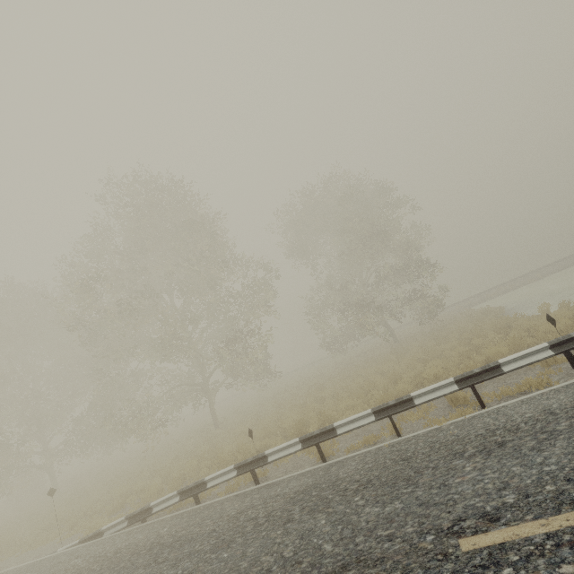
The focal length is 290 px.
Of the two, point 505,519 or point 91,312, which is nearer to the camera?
point 505,519

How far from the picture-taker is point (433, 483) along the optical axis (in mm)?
4324

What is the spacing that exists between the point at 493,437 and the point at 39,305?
30.8 m

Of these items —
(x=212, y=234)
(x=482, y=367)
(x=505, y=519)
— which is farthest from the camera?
(x=212, y=234)

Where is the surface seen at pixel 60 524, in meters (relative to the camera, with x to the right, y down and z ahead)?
(-10.00, 10.47, 12.67)

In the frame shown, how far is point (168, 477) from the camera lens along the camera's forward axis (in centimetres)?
1277

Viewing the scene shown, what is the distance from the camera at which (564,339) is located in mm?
5980

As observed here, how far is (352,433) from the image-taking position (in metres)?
8.69

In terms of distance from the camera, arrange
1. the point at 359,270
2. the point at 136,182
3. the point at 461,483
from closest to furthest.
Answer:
the point at 461,483 < the point at 136,182 < the point at 359,270

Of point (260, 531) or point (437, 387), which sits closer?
point (260, 531)

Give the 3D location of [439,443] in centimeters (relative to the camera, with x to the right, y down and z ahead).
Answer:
(293, 301, 552)

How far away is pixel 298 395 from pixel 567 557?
56.9 feet

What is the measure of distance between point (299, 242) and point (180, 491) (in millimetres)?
20291

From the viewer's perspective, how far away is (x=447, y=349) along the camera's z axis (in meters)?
14.0

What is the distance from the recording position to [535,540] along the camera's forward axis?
2.81 meters

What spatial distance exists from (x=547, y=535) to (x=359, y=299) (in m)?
18.3

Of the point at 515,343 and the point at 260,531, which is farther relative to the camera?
the point at 515,343

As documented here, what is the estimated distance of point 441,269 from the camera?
21078 mm

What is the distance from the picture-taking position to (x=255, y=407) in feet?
71.0

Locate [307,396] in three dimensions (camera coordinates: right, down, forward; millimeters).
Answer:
(1179, 6418, 16766)

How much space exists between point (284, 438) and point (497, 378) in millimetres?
8222

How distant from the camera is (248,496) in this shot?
6.91 meters
